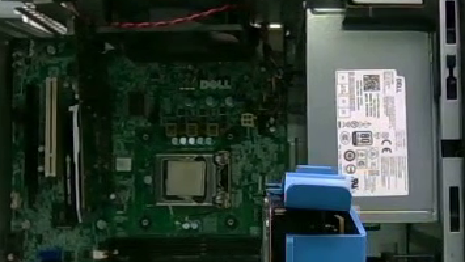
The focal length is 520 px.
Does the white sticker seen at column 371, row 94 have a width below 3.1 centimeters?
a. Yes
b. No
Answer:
b
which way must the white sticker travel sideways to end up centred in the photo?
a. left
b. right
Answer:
a
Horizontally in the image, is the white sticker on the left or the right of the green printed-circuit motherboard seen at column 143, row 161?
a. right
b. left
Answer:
a
